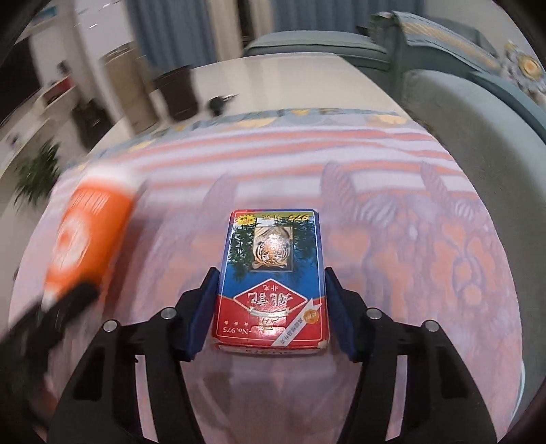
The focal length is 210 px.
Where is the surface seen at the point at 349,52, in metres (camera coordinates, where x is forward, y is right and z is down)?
(0.691, 0.353, -0.782)

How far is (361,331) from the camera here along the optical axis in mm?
68

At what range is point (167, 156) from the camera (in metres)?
0.24

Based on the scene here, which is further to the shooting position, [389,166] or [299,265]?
[389,166]

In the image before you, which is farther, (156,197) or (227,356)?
(156,197)

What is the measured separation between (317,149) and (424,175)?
0.375 ft

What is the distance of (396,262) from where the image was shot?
12.4cm

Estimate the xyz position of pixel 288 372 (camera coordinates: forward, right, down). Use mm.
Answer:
(97, 9, 86)

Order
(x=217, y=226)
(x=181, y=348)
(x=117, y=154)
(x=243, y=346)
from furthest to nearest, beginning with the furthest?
(x=117, y=154), (x=217, y=226), (x=243, y=346), (x=181, y=348)

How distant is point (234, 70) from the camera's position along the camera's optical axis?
52.1cm

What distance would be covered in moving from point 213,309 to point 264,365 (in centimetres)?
4.5

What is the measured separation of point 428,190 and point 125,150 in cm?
43.0

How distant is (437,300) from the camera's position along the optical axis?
10.2cm

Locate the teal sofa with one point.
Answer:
(484,113)

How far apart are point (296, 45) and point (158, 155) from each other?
0.88m

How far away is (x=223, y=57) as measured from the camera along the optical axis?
1517mm

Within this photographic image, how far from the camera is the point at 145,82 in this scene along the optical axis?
0.865 feet

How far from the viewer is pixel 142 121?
305 mm
